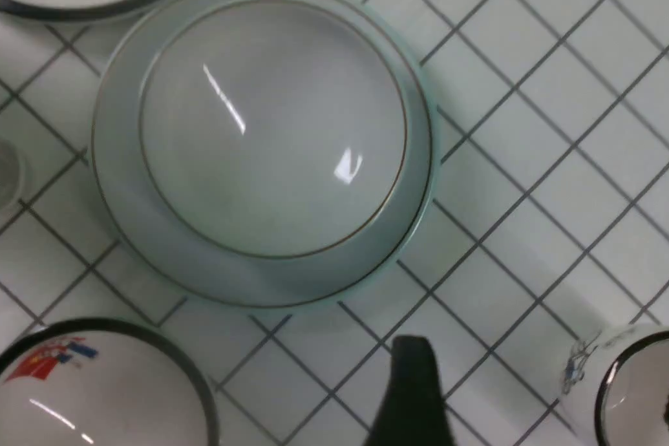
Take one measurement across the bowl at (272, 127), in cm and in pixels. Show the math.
Actual size ≈ 18.0 cm
Opposite edges: (91, 146), (439, 146)
Size in pixels = 439 - 91 = 348 px
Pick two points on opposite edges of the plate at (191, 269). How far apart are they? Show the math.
Actual size ≈ 18.0 cm
Opposite edges: (92, 146), (438, 146)
Size in pixels = 438 - 92 = 346 px
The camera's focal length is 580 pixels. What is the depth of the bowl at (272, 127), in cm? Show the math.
Distance = focal length × actual size / size in pixels = 580 × 18.0 / 348 = 30.0 cm
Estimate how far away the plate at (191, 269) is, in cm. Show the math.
Distance = focal length × actual size / size in pixels = 580 × 18.0 / 346 = 30.2 cm
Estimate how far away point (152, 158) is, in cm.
30.6
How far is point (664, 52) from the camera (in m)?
0.342
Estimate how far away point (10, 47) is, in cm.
31.8
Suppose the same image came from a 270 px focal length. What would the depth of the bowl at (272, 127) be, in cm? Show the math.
Distance = focal length × actual size / size in pixels = 270 × 18.0 / 348 = 14.0 cm
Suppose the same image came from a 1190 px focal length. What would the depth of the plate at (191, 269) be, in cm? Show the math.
Distance = focal length × actual size / size in pixels = 1190 × 18.0 / 346 = 61.9 cm
